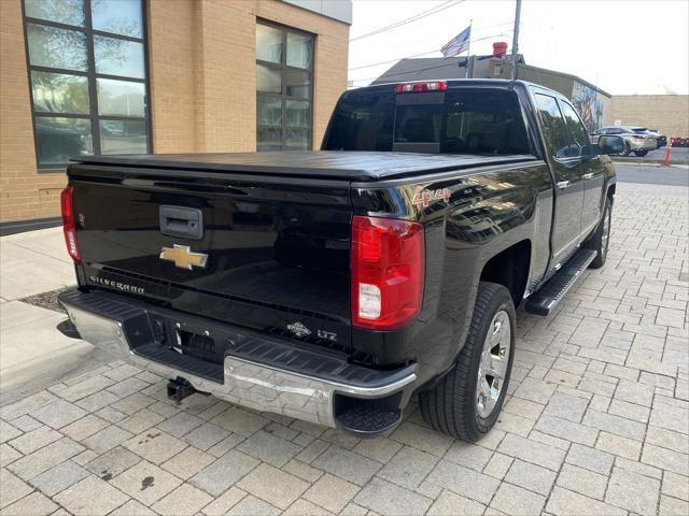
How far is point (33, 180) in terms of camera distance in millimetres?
7422

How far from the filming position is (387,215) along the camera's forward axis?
2080mm

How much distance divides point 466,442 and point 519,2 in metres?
18.7

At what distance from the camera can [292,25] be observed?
436 inches

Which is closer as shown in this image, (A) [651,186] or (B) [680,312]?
(B) [680,312]

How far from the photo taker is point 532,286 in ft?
13.0

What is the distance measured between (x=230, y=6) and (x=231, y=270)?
28.2 ft

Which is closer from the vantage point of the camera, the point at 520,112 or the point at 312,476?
the point at 312,476

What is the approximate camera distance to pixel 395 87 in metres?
4.61

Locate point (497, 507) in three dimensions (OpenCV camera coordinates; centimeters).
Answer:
(72, 117, 255)

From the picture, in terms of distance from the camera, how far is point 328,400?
2.15 m

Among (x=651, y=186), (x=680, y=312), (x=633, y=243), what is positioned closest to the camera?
(x=680, y=312)

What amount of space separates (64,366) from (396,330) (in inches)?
112

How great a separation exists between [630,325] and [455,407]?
293 centimetres

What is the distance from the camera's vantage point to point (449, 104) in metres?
4.33

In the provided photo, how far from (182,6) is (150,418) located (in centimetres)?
790

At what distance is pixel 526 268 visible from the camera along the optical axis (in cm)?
357

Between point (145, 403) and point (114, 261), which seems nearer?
point (114, 261)

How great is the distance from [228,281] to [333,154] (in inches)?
65.7

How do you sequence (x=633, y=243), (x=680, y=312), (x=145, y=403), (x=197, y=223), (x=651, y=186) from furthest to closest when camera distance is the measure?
(x=651, y=186), (x=633, y=243), (x=680, y=312), (x=145, y=403), (x=197, y=223)

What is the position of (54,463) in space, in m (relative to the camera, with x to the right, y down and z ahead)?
(-1.52, 1.08, 2.86)

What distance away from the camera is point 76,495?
2.62 metres

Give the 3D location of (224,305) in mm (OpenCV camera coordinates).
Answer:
(-567, 226, 2572)
